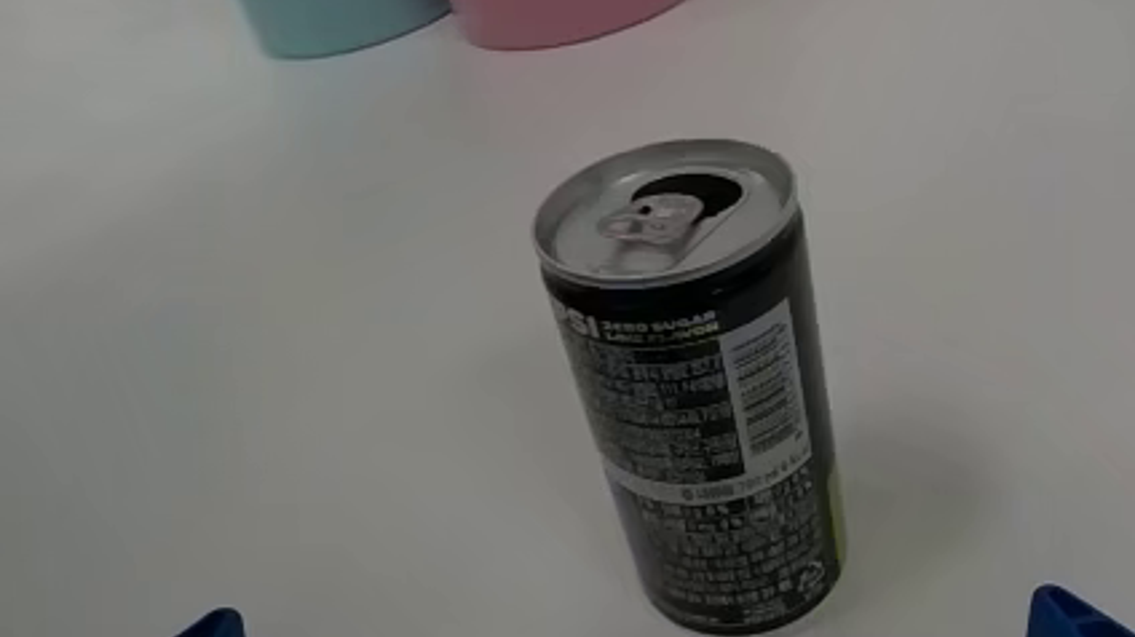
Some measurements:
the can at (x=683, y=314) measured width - 4.7 cm
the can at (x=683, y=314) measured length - 11.1 cm
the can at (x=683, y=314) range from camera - 18.7 cm
